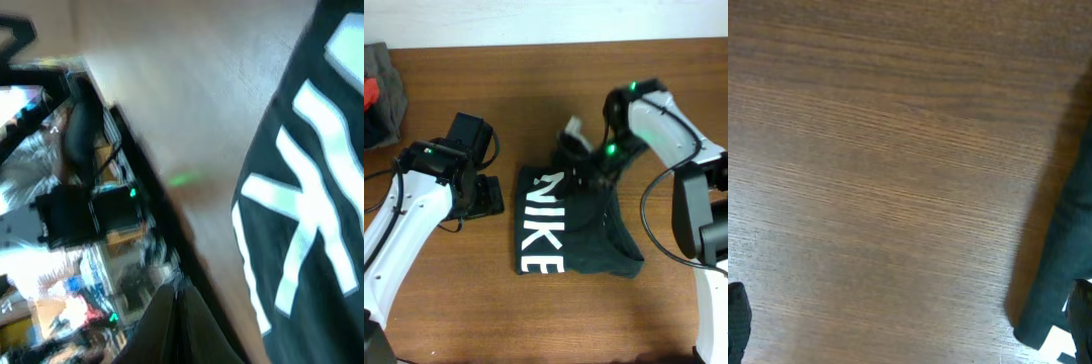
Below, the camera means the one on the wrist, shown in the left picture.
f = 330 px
For the next grasp on the lettering at [362, 192], shift left or shift right?
right

How far to go forward till I'm level with the lettering at [362, 192]?
roughly 50 mm

My camera shows the lettering at [362, 192]; should I move up or down in this frame to point straight at it?
up

